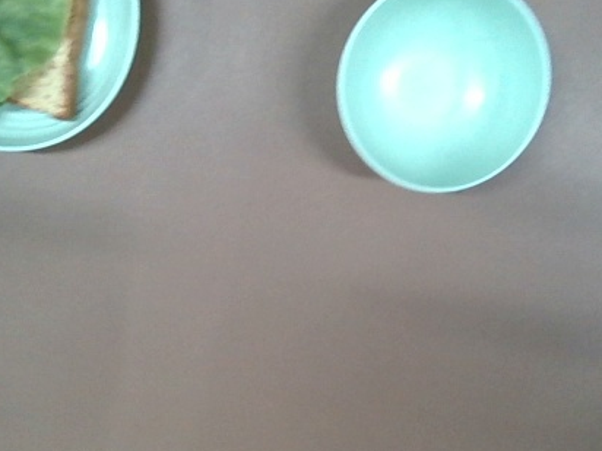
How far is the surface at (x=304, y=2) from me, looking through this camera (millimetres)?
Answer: 415 mm
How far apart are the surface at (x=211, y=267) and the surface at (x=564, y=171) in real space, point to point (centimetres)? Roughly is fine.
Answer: 28 cm
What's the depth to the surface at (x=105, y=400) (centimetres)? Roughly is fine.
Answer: 48 cm
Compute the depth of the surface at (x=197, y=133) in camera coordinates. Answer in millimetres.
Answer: 435 mm
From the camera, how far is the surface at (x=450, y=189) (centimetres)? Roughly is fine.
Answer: 38 cm
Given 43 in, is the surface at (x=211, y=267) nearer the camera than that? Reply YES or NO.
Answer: YES
